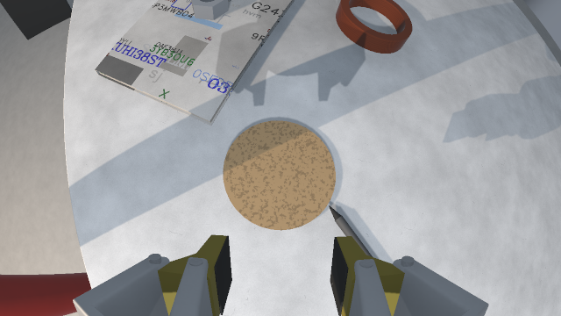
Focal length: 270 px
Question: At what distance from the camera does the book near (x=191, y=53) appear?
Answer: approx. 25.2 centimetres

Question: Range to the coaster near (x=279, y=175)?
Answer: approx. 22.8 centimetres

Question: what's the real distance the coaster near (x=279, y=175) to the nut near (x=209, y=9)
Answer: approx. 18.9 centimetres

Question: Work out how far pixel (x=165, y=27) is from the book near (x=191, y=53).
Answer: approx. 5.6 centimetres

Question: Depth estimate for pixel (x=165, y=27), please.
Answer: approx. 26.2 centimetres

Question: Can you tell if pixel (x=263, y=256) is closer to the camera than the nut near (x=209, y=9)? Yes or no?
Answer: yes

